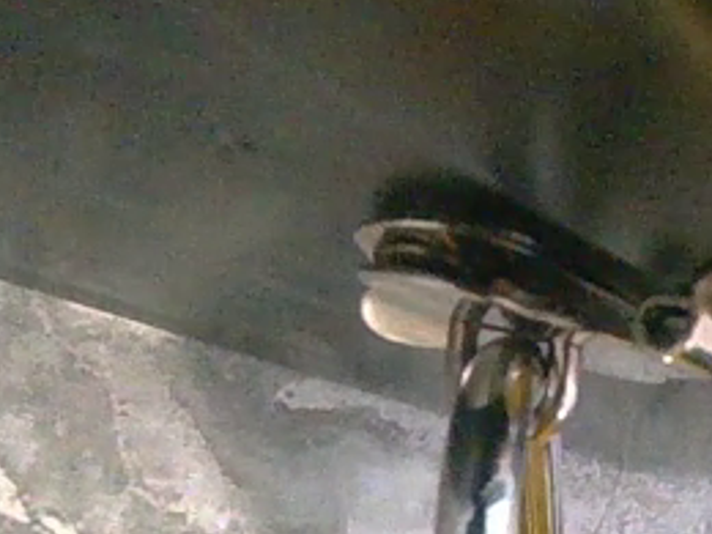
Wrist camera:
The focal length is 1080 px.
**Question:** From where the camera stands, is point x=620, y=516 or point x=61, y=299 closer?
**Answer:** point x=61, y=299

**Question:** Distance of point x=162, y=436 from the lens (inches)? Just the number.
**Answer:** 4.5

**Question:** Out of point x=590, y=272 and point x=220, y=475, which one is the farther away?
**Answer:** point x=220, y=475

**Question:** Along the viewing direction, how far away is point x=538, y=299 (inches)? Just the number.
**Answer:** 2.9

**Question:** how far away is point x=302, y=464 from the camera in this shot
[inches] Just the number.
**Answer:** 5.0

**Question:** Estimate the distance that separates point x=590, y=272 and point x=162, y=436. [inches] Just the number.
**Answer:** 2.2

